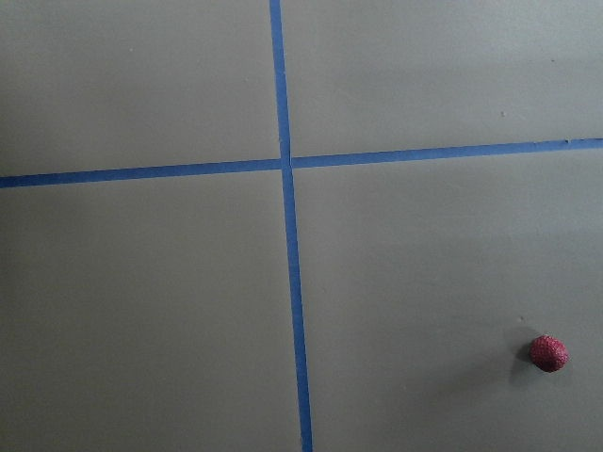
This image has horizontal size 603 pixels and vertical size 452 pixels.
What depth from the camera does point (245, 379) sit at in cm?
39.3

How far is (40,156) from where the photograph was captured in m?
0.392

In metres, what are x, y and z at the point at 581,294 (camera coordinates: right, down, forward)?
(0.260, 0.061, 0.407)

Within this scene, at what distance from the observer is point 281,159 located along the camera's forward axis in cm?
40.0

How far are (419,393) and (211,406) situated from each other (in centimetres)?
18.8

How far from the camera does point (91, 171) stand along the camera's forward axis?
0.393 metres

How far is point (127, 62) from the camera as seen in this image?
39.7 centimetres

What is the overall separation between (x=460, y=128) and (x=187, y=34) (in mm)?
266

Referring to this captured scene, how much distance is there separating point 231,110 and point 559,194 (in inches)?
12.36

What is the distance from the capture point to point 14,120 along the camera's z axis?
0.392 metres

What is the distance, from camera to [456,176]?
1.331 feet

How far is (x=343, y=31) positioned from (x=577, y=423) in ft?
1.386

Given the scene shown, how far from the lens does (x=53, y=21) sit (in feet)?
1.297

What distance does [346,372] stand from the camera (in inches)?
15.62

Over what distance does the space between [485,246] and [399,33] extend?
213 millimetres

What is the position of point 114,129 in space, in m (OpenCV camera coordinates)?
(-0.169, -0.090, 0.395)

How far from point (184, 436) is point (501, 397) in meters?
0.290

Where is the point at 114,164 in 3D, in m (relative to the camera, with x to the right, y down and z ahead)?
(-0.169, -0.058, 0.394)
